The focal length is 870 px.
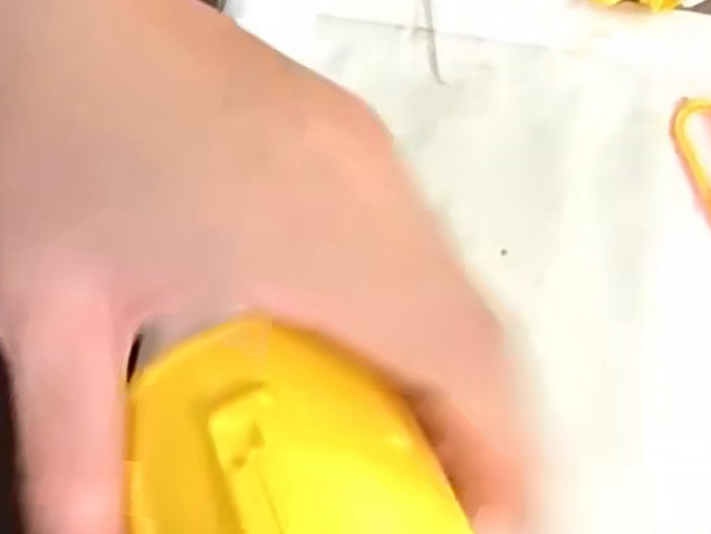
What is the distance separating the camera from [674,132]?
0.288 metres

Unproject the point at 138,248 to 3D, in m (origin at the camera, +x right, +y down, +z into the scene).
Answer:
(-0.036, -0.003, 0.144)

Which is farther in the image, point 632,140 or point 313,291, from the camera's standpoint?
point 632,140

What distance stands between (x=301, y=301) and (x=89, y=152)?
0.045m

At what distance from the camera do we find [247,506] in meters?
0.135

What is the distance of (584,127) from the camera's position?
11.16 inches

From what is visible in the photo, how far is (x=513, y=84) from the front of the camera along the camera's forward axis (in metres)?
0.284

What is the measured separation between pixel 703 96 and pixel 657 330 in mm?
80

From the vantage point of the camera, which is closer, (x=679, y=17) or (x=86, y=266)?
(x=86, y=266)

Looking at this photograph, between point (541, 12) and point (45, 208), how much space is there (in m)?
0.200

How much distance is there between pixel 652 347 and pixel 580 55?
0.097 metres

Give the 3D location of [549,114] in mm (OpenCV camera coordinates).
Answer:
(64, -50, 282)

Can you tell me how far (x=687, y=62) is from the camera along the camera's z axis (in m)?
0.289

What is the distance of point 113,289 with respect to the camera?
14.9 cm

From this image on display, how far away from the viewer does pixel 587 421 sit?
27.0 cm

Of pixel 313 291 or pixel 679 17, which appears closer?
pixel 313 291

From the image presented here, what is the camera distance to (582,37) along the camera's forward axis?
11.35 inches

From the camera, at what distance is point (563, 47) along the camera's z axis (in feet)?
0.940

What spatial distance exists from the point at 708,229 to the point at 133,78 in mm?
205

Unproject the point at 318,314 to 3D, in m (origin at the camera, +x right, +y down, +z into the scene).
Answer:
(-0.006, 0.007, 0.140)

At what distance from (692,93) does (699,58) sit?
0.013m
